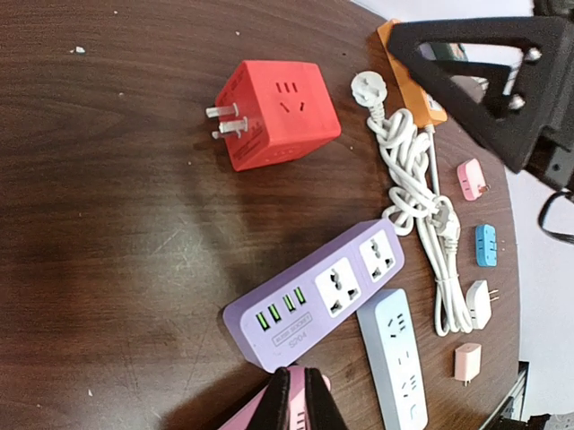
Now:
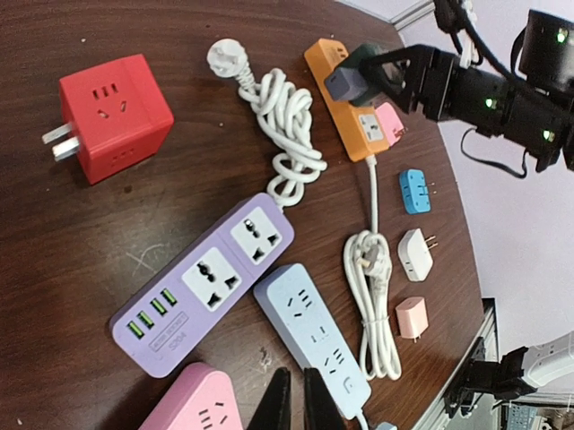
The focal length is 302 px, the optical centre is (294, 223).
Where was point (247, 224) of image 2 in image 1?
[372, 243]
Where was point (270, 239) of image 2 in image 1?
[386, 261]
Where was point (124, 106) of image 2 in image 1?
[302, 106]
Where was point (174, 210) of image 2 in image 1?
[305, 216]
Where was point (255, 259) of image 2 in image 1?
[373, 277]
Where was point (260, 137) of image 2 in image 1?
[380, 168]
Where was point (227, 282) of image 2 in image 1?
[349, 293]
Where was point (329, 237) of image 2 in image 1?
[419, 272]
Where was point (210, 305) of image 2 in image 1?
[332, 311]
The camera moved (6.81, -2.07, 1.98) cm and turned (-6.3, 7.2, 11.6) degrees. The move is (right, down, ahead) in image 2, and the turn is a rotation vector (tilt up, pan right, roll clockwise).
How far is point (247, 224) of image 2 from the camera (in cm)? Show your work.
In image 1: (372, 243)
Lens distortion: small
Corrected for the turn = (372, 243) rotated by (6.3, -7.2, -11.6) degrees = (332, 198)
Parallax in x = 332 − 247 = 85 px
Pixels from centre = 332 − 294 = 38 px
Depth = (focal length × move right − pixels from centre × move ahead) ÷ parallax = (302 × 6.81 − 38 × 1.98) ÷ 85 = (2056.62 − 75.24) ÷ 85 = 1981.38 ÷ 85 = 23.3 cm
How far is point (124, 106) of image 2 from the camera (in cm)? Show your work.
In image 1: (302, 106)
Lens distortion: too large to triangulate
Depth ≈ 15.3 cm
